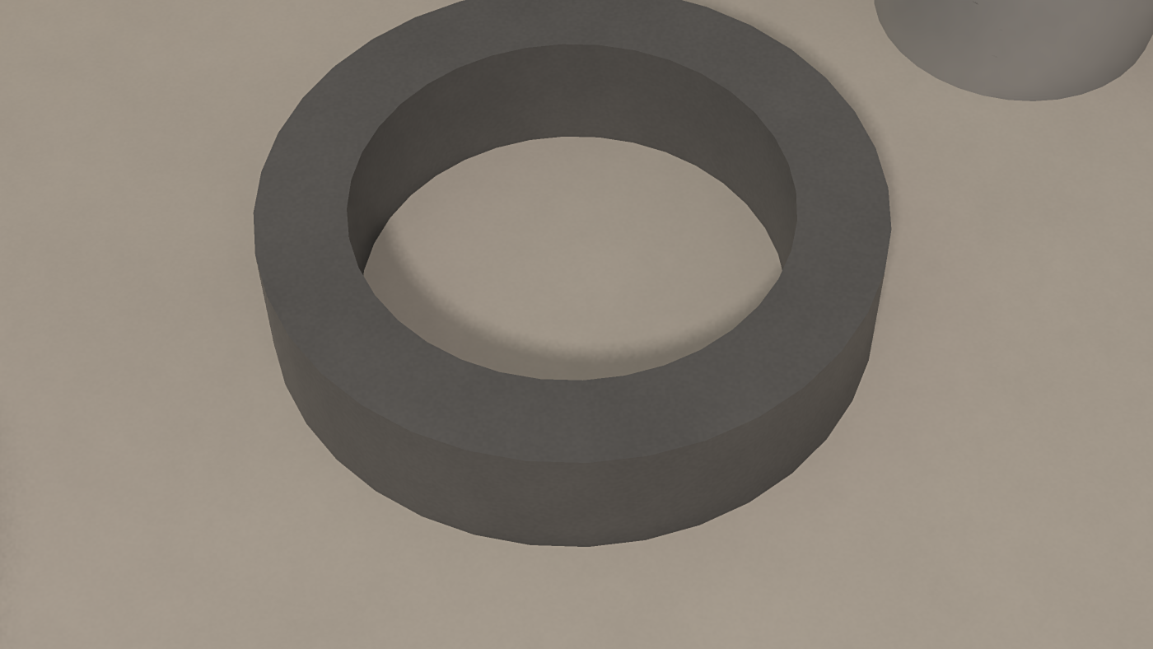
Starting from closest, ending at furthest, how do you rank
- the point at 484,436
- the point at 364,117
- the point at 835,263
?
the point at 484,436
the point at 835,263
the point at 364,117

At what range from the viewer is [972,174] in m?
0.366

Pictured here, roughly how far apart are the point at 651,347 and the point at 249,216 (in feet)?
0.262

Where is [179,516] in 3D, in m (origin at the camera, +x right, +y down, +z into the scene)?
(-0.065, 0.031, 0.320)

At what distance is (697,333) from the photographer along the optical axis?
13.51 inches

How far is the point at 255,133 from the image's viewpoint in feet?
1.228

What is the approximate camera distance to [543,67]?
358 mm

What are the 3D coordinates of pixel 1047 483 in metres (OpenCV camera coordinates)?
(0.078, 0.026, 0.323)

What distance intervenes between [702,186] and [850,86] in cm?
4.0

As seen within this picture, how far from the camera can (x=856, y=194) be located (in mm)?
331

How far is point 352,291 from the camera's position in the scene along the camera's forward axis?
31.9cm

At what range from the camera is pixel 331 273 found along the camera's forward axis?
321mm

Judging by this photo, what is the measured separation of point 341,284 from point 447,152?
5.4cm

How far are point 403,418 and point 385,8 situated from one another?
122mm

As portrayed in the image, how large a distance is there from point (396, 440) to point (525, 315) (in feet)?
0.160

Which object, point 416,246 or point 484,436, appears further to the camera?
point 416,246

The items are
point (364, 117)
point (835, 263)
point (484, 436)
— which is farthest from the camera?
point (364, 117)

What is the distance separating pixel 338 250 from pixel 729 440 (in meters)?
0.073

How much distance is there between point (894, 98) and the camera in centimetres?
37.9

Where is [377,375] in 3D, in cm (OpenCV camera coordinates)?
(-3.1, 0.8, 30.8)

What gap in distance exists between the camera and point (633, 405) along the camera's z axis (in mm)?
304
